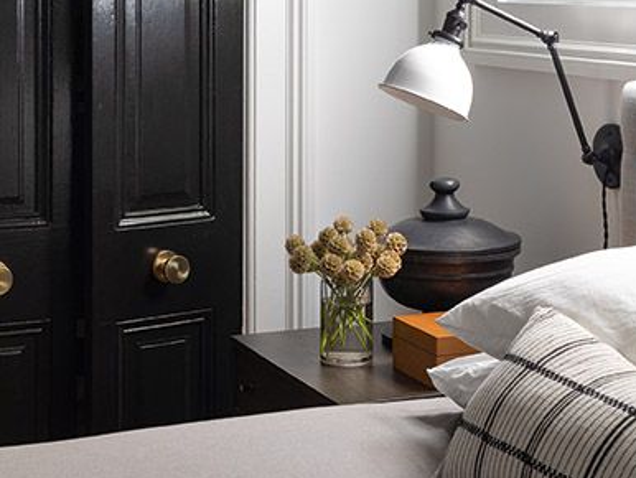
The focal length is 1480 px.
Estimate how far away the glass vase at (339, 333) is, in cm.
260.4
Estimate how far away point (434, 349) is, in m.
2.482
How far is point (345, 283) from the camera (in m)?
2.586
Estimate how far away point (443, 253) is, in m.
2.672
